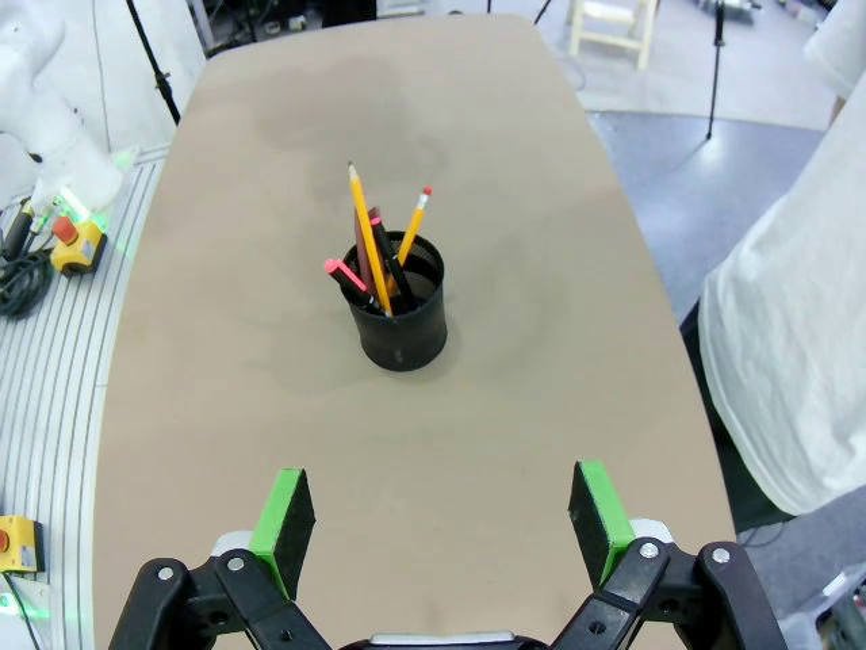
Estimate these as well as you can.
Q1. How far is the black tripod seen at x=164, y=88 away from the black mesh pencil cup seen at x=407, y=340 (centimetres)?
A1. Roughly 97.9 centimetres.

